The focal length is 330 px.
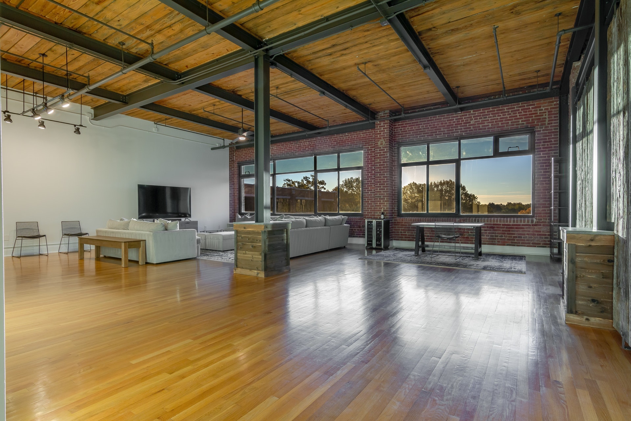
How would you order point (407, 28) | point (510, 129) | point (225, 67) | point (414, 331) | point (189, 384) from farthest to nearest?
point (510, 129)
point (225, 67)
point (407, 28)
point (414, 331)
point (189, 384)

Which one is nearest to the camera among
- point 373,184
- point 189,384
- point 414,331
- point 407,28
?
point 189,384

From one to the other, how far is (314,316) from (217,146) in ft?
34.4

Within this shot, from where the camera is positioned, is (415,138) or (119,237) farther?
(415,138)

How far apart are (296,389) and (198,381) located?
643mm

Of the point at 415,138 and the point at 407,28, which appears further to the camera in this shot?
the point at 415,138

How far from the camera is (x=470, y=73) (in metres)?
6.63

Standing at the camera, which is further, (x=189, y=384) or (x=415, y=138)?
(x=415, y=138)

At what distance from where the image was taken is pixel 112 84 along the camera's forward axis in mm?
7203

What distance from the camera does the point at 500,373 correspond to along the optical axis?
218cm

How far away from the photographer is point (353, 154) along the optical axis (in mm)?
10320

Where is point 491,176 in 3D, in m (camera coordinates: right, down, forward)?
(4.32, -0.83, 8.00)

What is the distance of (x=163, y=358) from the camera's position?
95.3 inches

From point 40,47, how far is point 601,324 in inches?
339

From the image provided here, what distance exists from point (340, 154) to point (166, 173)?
5.71 m

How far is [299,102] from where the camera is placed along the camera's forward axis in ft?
27.5

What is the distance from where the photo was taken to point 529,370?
2.22 meters

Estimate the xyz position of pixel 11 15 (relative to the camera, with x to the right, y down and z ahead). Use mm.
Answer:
(-4190, -2681, 4504)

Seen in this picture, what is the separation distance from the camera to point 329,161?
10.8 metres

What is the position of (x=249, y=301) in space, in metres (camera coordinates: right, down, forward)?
(-0.79, 1.08, 3.89)

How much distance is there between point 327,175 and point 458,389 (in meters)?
9.20

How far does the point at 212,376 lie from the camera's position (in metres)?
2.15

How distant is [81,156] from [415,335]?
31.3 ft
